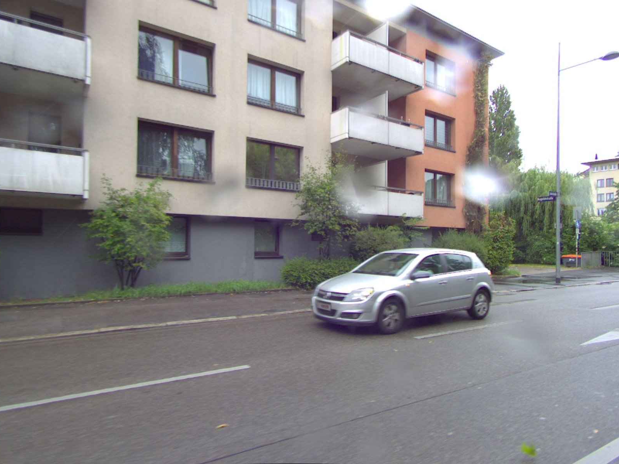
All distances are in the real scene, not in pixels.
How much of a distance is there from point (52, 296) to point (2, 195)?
2.69m

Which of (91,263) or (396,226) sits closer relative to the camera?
(91,263)

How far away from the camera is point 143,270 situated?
11.3 m

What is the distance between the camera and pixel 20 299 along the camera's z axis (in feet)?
28.9

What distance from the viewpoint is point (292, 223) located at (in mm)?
14387

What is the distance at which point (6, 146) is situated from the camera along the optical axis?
8367 millimetres

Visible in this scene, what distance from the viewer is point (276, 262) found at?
46.1ft

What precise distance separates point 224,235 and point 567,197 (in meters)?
26.5

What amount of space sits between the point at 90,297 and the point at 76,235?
208cm

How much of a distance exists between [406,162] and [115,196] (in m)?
12.5

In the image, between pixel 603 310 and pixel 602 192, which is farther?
pixel 602 192

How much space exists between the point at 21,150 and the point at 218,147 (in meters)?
5.32

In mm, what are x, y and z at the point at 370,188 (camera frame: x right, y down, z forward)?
(2370, -1647, 15031)

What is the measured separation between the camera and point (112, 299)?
30.8 feet

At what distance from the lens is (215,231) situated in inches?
498

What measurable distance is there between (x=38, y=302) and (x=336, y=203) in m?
8.64

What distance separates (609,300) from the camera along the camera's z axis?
10596mm

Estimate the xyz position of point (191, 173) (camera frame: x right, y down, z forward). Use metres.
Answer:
(-3.89, -1.86, 12.41)

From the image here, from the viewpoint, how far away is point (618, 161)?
7653 cm

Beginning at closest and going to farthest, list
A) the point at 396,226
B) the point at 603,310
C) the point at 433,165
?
the point at 603,310 → the point at 396,226 → the point at 433,165

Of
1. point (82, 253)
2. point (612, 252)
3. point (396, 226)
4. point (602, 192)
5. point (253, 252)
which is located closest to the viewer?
point (82, 253)

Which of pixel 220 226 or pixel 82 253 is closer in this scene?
pixel 82 253

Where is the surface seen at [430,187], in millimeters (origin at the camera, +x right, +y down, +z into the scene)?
(6056, -2138, 19345)
